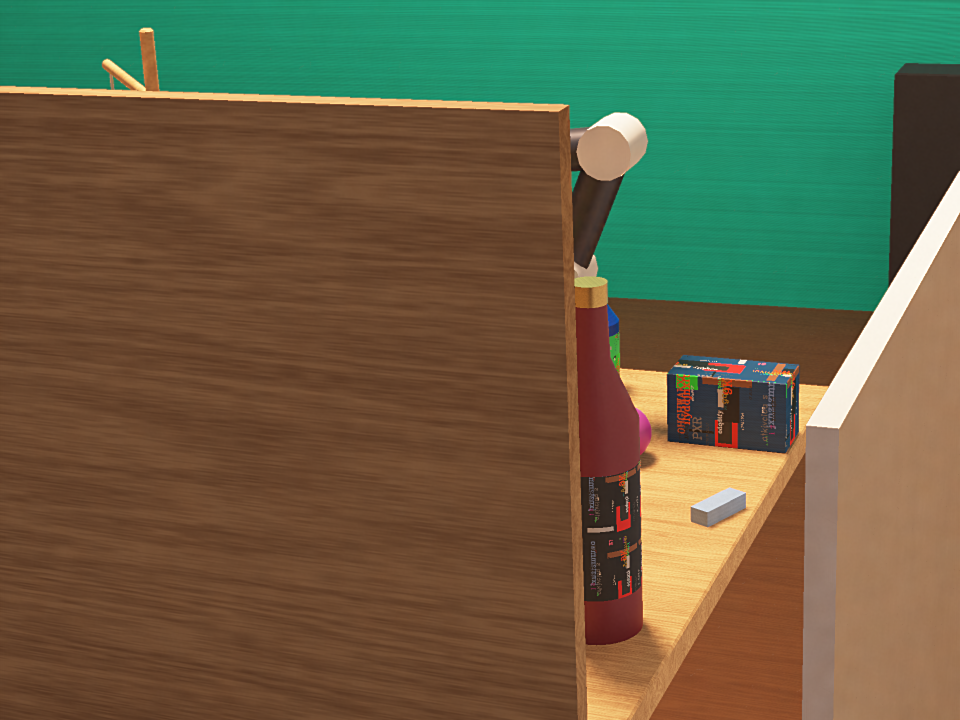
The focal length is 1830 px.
Q1. Range to the box at (733, 403), in feet?
A1. About 6.2ft.

Q2. What's the as-the-crow-flies distance from the block at (718, 507) to the box at (733, 403), in feet?
A2. It comes to 0.6ft.

Q3. Depth to the block at (718, 507), please. Report lengths in feet.
A3. Estimated at 5.7ft.

Q4. Depth of the bottle at (607, 478) from the viewer, in feet?
A4. That's 4.8ft.

Q5. How far from the camera would you say the spot at pixel (715, 500) is, in feet?
A5. Looks like 5.7ft.

Q6. The spot at pixel (600, 195): less than 3ft from camera? (yes/no)
A6. No

Q7. Can you tell how far the spot at pixel (266, 333) is from the camera, in feet?
A7. The depth is 4.0ft.

Q8. In terms of depth, which comes first from the camera: the spot at pixel (751, 448) or the spot at pixel (793, 359)?
A8. It's the spot at pixel (751, 448).

